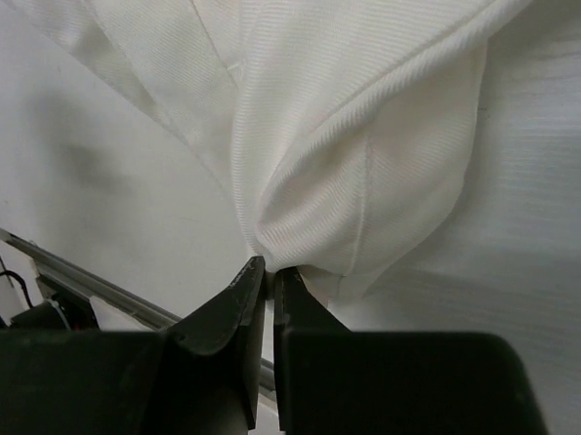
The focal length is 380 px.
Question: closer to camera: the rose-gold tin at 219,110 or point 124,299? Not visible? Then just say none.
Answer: none

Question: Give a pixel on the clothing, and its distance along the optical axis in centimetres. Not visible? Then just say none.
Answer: 366,134, 11.2 cm

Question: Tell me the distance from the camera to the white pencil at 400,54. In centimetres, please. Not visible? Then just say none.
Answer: none

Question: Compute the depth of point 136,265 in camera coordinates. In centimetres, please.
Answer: 33.8 cm

